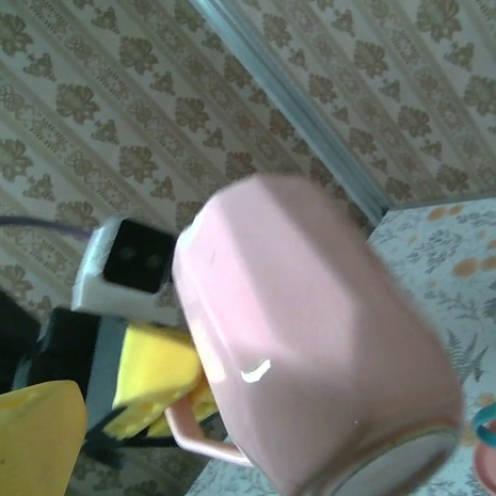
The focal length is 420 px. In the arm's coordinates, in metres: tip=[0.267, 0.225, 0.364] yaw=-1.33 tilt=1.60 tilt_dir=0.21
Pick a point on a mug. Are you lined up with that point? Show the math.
Mug: pixel (334, 383)
Going straight down, the gripper lands at: (343, 445)
Offset right in the image ≈ 0.004 m
Offset up in the image ≈ 0.012 m
Image right, in the arm's axes = (cos(yaw), sin(yaw)) = (cos(-1.33), sin(-1.33)) = (0.238, -0.971)
Image up, in the arm's axes = (-sin(yaw), cos(yaw)) = (0.971, 0.238)
Move = offset right × image right + offset up × image up = 0.004 × (0.238, -0.971) + 0.012 × (0.971, 0.238) = (0.013, -0.001) m
New position = tip + move = (0.267, 0.225) + (0.013, -0.001) = (0.280, 0.224) m
Length of the move = √(0.013² + (-0.001)²) = 0.013 m
Lined up (within 0.02 m)? 0.013 < 0.02, so yes
